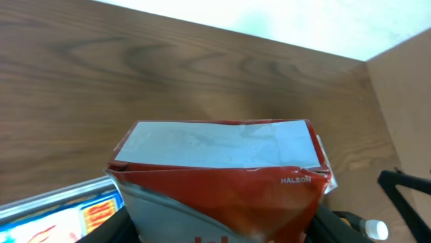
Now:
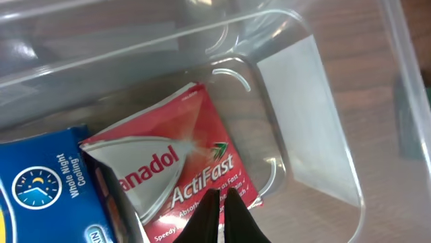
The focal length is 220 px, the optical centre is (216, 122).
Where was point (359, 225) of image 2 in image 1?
out of view
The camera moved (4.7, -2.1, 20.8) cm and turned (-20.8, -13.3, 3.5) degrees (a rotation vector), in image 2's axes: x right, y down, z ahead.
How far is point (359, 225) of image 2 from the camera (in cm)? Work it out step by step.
In image 1: out of view, so can't triangulate
Depth by eye: about 18.9 cm
